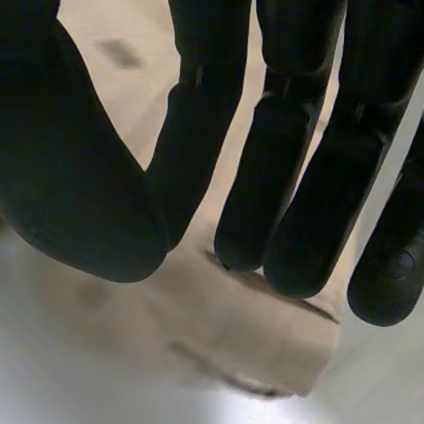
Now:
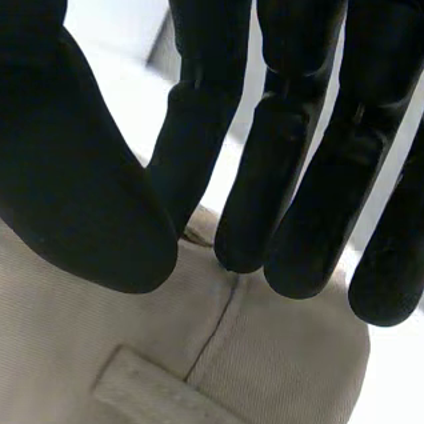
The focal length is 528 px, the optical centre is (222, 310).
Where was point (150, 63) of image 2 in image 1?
out of view
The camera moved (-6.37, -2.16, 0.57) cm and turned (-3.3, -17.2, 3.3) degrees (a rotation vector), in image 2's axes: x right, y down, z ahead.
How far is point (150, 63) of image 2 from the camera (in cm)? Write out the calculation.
Match in image 1: out of view, so can't triangulate
Depth ≈ 91.4 cm
